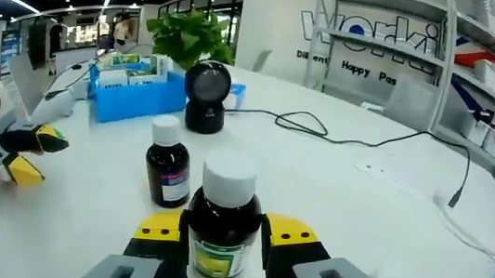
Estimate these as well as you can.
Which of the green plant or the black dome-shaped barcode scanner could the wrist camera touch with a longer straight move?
the green plant
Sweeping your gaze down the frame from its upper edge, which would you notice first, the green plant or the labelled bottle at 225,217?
the green plant
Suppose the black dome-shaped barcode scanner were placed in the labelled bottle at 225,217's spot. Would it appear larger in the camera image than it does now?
yes
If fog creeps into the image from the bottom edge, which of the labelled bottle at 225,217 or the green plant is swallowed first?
the labelled bottle
